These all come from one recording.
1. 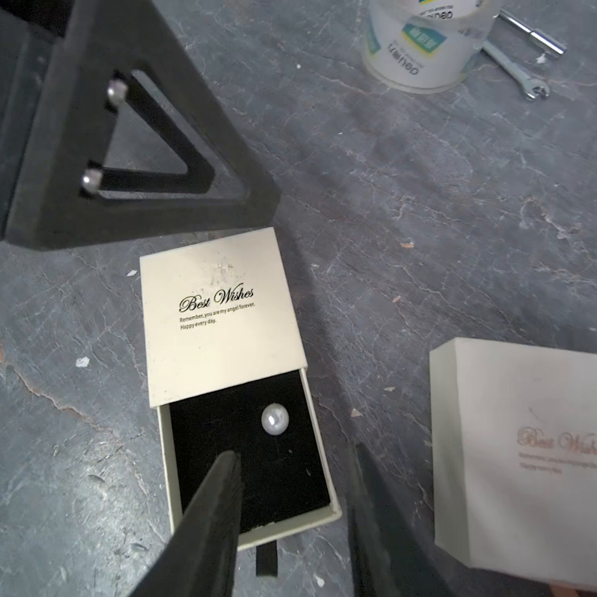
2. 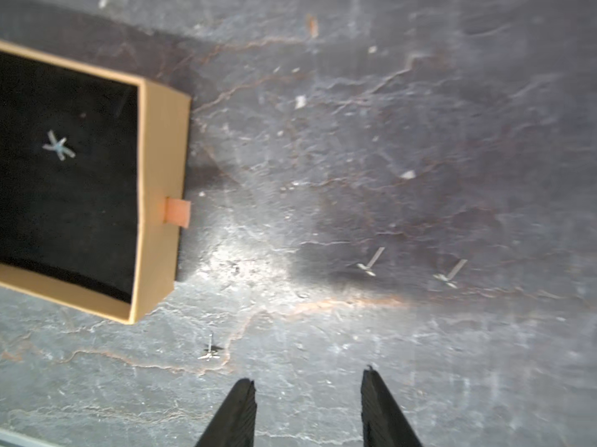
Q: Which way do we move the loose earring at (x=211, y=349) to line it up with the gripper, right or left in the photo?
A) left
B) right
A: B
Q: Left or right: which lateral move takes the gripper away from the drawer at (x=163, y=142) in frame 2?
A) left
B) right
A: B
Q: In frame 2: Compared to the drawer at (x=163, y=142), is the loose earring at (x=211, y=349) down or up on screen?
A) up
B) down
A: B
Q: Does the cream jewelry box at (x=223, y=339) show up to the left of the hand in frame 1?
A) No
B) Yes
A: B
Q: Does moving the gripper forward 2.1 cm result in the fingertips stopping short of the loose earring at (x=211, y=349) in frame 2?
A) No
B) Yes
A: B
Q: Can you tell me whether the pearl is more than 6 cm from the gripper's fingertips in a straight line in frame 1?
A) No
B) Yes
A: B
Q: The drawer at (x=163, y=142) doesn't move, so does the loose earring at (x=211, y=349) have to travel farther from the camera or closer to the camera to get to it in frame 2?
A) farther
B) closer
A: B
